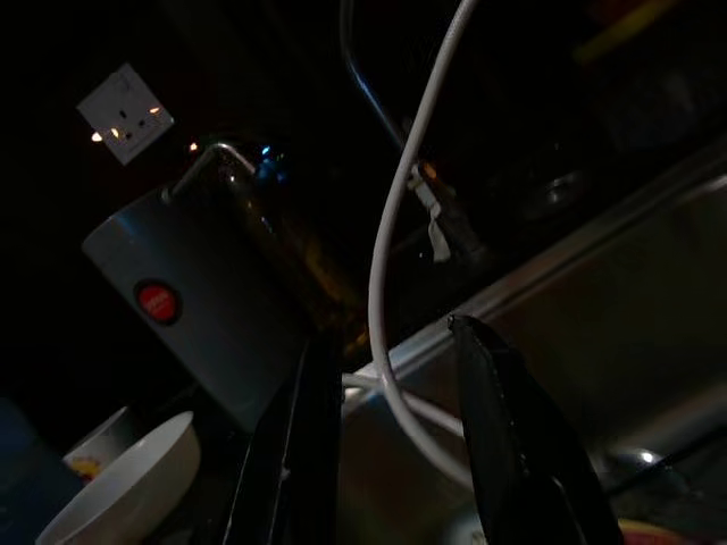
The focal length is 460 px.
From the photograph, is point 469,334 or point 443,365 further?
point 443,365

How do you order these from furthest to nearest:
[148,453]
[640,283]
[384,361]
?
[148,453]
[640,283]
[384,361]

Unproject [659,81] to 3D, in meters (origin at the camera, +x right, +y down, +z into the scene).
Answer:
(0.274, -0.170, 0.423)

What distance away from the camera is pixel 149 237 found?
0.414m

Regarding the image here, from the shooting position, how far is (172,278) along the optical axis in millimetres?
419

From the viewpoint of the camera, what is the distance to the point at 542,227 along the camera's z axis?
17.91 inches

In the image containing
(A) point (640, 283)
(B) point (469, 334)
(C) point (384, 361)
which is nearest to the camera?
(B) point (469, 334)

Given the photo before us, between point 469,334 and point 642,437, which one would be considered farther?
point 642,437

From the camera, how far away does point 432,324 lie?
45.0 cm

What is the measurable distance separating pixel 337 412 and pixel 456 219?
15.12 inches

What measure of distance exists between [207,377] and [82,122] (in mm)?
344

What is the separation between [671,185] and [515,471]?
1.421 feet

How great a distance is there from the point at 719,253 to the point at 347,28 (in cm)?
39.3

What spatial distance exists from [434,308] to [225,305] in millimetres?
206

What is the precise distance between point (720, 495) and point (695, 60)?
374 millimetres

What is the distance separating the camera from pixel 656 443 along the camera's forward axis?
41.9cm

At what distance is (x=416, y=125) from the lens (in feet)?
1.197

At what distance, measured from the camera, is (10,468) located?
0.510 meters

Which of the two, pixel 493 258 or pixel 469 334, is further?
pixel 493 258

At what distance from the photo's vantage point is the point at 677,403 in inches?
16.51

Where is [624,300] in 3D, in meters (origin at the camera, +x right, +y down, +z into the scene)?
(0.238, 0.034, 0.416)

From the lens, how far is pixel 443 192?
438mm

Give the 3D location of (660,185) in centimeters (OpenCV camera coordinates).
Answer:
(26.7, -7.0, 40.9)
